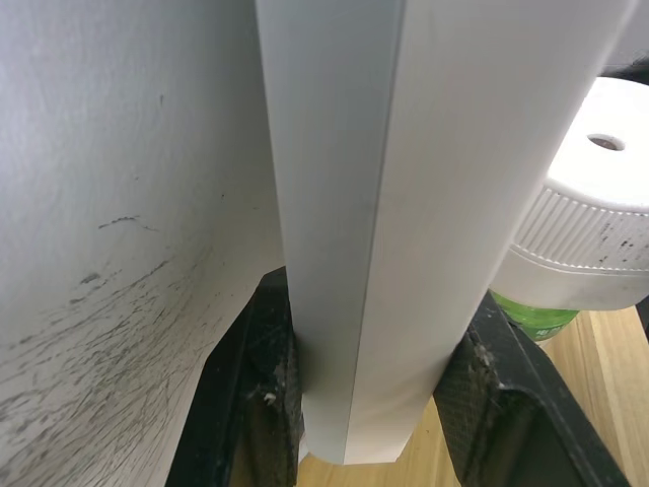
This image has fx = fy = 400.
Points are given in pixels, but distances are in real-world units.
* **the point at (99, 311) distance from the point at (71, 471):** 38 millimeters
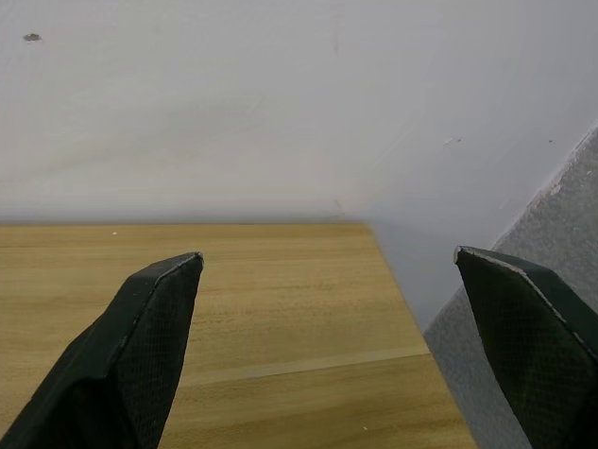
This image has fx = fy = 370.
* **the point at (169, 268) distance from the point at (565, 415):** 81 millimeters
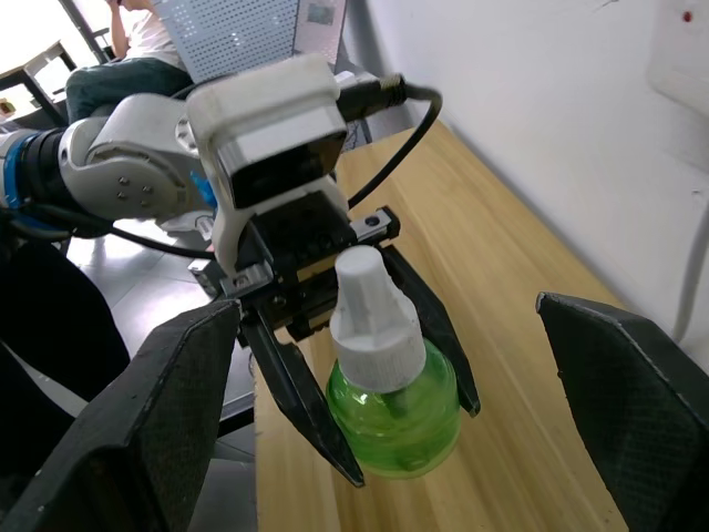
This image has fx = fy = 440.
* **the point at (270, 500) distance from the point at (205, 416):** 275 millimeters
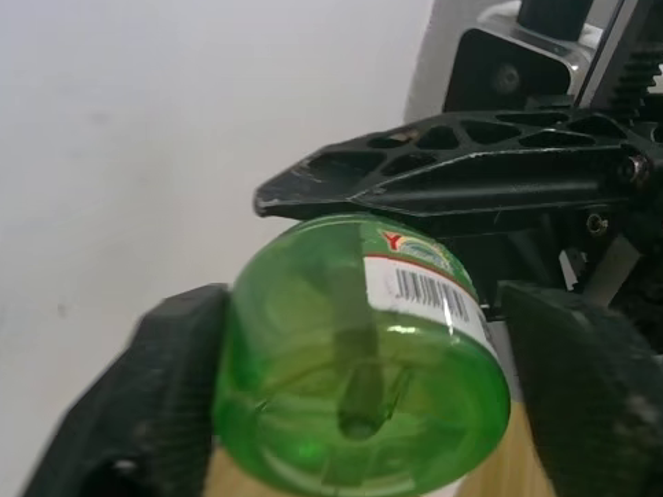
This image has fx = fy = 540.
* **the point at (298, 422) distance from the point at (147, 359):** 27 millimeters
